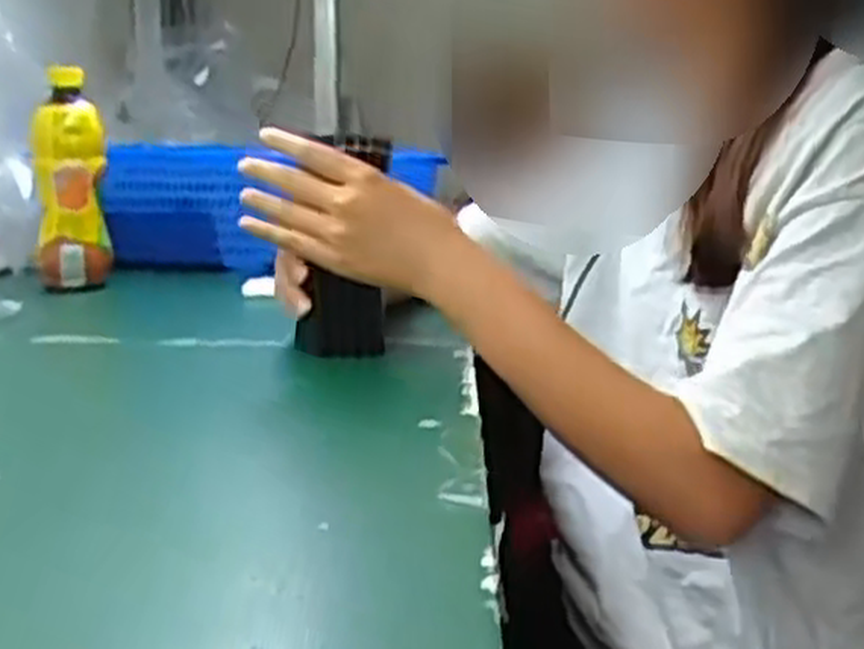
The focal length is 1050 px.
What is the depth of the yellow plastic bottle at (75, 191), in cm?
98.3
